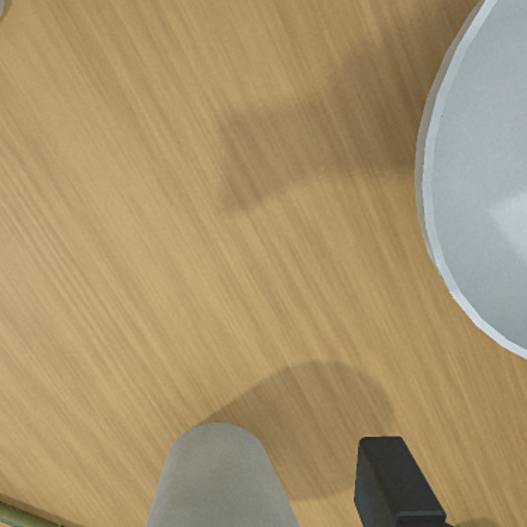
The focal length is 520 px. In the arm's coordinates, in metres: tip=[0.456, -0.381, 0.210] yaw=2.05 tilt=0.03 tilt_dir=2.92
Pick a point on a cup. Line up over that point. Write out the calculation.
Cup: pixel (220, 488)
Going straight down, the gripper lands at: (178, 284)
Offset right in the image: about 0.015 m
Offset up in the image: about -0.066 m
Image right, in the arm's axes = (cos(yaw), sin(yaw)) = (cos(2.05), sin(2.05)) = (-0.461, 0.887)
Image up, in the arm's axes = (-sin(yaw), cos(yaw)) = (-0.887, -0.461)
Move = offset right * image right + offset up * image up = 0.015 * (-0.461, 0.887) + (-0.066) * (-0.887, -0.461) = (0.052, 0.044) m
Target = tip + move = (0.456, -0.381) + (0.052, 0.044) = (0.508, -0.337) m
Length of the move = sqrt(0.052^2 + 0.044^2) = 0.068 m
Lined up already (within 0.02 m)? 0.068 >= 0.02, so no
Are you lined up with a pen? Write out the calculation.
Pen: pixel (20, 517)
Going straight down, the gripper lands at: (178, 284)
Offset right in the image: about -0.085 m
Offset up in the image: about -0.120 m
Image right, in the arm's axes = (cos(yaw), sin(yaw)) = (cos(2.05), sin(2.05)) = (-0.461, 0.887)
Image up, in the arm's axes = (-sin(yaw), cos(yaw)) = (-0.887, -0.461)
Move = offset right * image right + offset up * image up = -0.085 * (-0.461, 0.887) + (-0.120) * (-0.887, -0.461) = (0.146, -0.020) m
Target = tip + move = (0.456, -0.381) + (0.146, -0.020) = (0.602, -0.401) m
Length of the move = sqrt(0.146^2 + (-0.020)^2) = 0.147 m
Lined up (within 0.02 m)? 0.147 >= 0.02, so no
